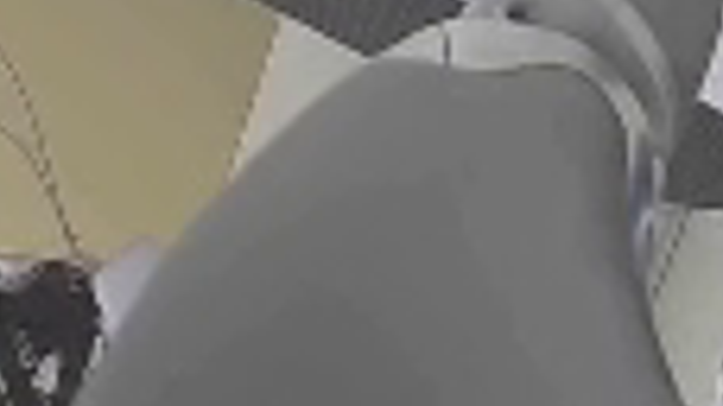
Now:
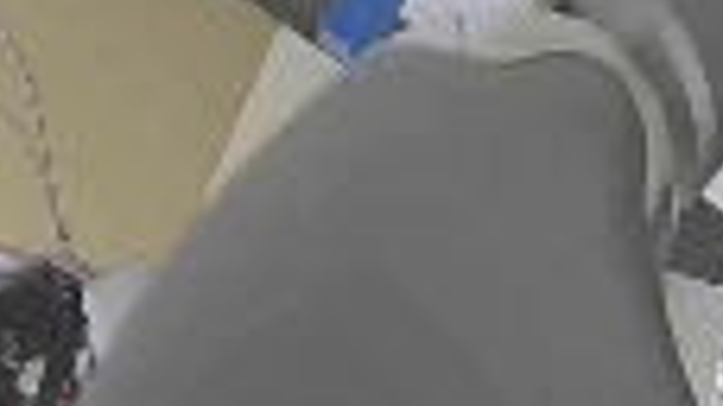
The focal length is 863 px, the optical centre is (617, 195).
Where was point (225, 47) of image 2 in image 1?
[223, 57]
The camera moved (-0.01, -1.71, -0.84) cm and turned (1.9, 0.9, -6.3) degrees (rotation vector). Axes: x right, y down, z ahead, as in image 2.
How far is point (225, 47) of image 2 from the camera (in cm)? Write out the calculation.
Same point in image 1: (223, 57)
Lens distortion: too large to triangulate
Depth ≈ 159.4 cm
